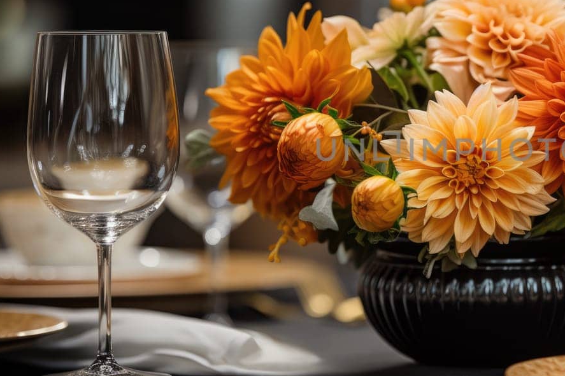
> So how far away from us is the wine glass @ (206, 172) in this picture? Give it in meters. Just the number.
1.376
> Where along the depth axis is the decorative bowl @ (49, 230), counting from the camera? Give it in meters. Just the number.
1.440
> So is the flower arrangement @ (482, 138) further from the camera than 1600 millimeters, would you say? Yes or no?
no
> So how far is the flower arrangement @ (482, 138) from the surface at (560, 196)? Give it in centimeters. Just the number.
7.7
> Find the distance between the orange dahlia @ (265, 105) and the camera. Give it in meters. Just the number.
1.053
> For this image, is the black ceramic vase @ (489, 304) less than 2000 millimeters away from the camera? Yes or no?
yes
